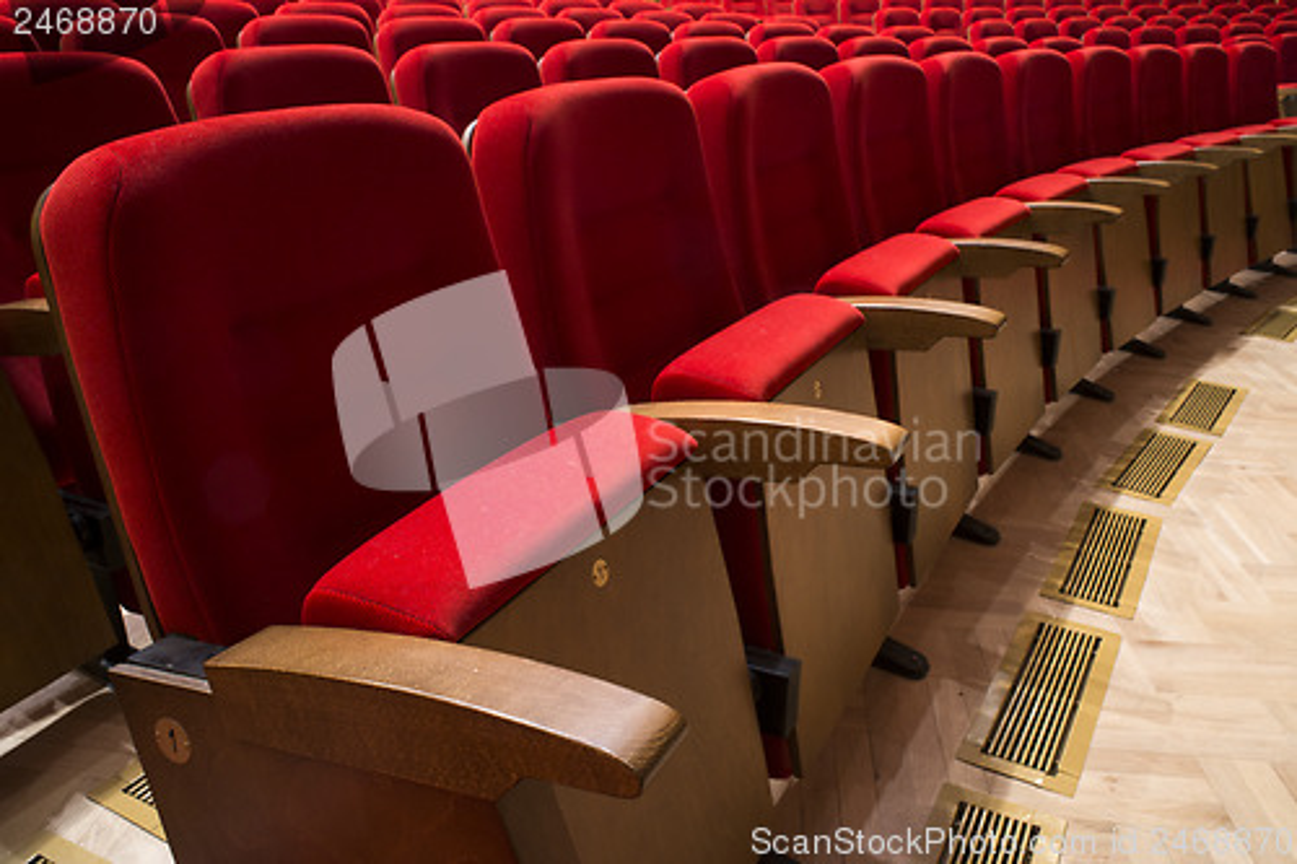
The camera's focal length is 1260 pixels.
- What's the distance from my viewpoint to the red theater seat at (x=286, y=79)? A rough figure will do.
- approx. 253 centimetres
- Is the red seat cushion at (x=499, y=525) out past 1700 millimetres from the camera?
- no
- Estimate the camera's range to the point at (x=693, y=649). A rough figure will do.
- approx. 151 centimetres
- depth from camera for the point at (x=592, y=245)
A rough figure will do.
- approx. 178 centimetres
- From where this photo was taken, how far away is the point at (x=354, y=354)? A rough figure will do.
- approx. 147 centimetres
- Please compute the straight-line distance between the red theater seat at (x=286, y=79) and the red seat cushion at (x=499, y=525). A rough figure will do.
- approx. 161 centimetres
